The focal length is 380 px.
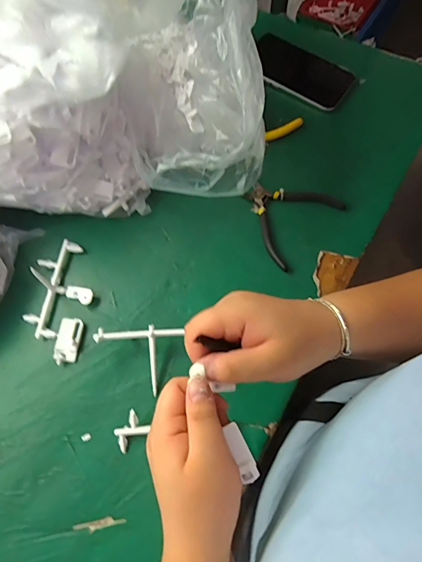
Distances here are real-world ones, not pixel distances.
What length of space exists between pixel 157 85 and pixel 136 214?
151mm

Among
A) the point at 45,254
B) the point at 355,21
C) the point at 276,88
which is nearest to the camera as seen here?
the point at 45,254

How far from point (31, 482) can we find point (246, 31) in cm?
51.2

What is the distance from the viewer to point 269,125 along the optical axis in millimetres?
528

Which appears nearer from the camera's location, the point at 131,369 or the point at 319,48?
the point at 131,369

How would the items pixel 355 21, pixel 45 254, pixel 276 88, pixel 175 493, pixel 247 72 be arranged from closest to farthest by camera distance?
pixel 175 493 < pixel 247 72 < pixel 45 254 < pixel 276 88 < pixel 355 21

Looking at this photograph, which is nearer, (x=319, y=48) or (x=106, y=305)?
(x=106, y=305)

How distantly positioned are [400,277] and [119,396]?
30.8cm

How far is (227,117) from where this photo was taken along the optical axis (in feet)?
1.345

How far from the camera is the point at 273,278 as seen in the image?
44.4cm

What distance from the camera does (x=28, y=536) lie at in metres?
0.374

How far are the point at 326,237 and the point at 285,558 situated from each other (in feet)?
1.083

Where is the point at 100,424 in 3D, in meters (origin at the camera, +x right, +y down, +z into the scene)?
(-0.116, 0.152, 0.404)

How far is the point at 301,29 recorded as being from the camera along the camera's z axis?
0.554 meters

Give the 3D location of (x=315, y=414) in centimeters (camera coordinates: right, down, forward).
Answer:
(11.3, 14.4, 41.0)

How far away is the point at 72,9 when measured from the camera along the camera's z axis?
264 mm

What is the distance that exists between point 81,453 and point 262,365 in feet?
0.793

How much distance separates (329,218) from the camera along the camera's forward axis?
466 mm

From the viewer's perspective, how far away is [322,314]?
0.302 metres

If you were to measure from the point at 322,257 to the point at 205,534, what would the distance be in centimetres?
31.3

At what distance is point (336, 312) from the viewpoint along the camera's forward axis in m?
0.302

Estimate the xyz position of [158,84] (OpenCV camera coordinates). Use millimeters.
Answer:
(-61, -229, 453)

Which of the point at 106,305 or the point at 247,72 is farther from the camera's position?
the point at 106,305
